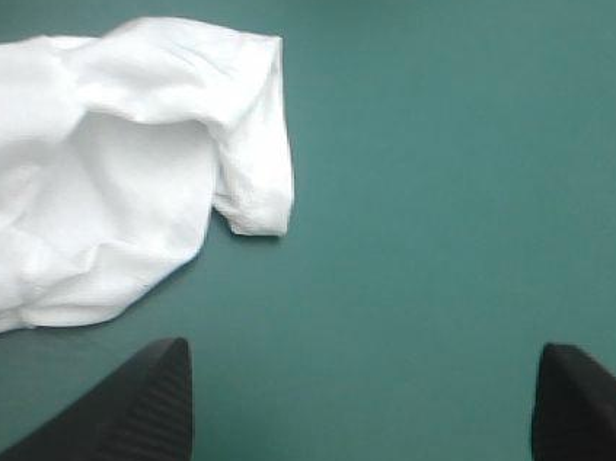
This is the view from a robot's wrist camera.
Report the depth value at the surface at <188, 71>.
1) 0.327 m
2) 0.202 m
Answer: 1) 0.327 m
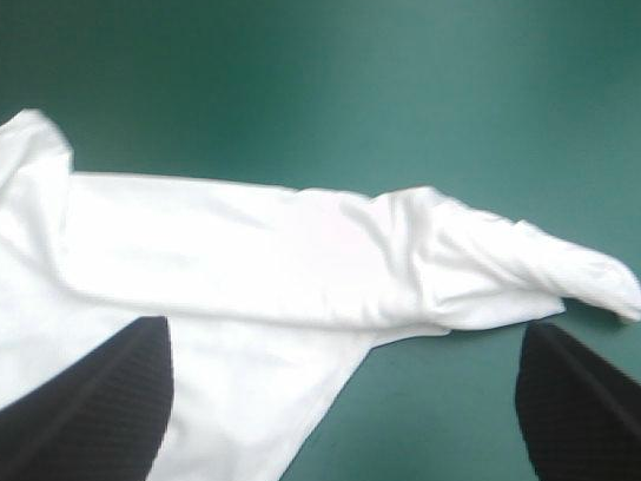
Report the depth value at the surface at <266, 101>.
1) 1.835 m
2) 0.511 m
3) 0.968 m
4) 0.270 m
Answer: 2) 0.511 m
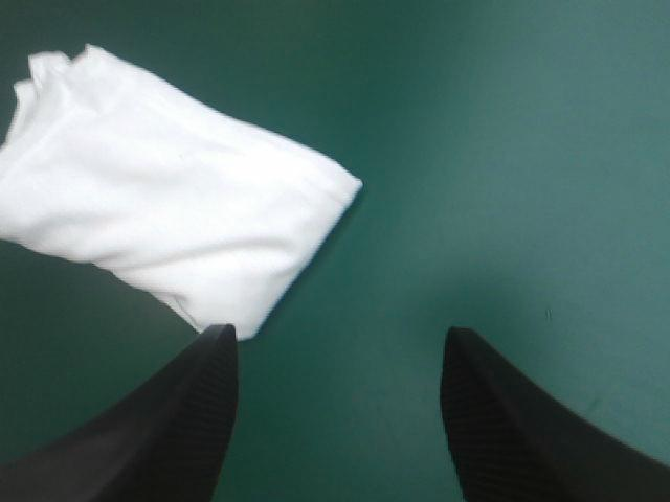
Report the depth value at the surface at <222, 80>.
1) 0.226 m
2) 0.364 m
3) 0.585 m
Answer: 2) 0.364 m
